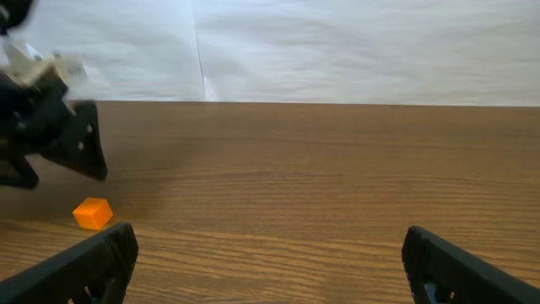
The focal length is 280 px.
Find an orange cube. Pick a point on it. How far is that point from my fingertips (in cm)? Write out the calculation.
Where the fingertips would meet: at (271, 236), depth ≈ 9.8 cm
Orange cube: at (93, 214), depth ≈ 31.5 cm
Ahead = object depth - fingertip depth = 31.5 - 9.8 = 21.7 cm
Right of the fingertips ≈ -20.4 cm
Down from the fingertips ≈ 3.9 cm
Straight-line distance = sqrt(ahead^2 + right^2 + down^2) = sqrt(21.7^2 + (-20.4)^2 + 3.9^2) = 30.0 cm
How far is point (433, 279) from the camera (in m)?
0.09
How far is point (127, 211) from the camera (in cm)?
35.0
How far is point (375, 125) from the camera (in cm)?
52.3
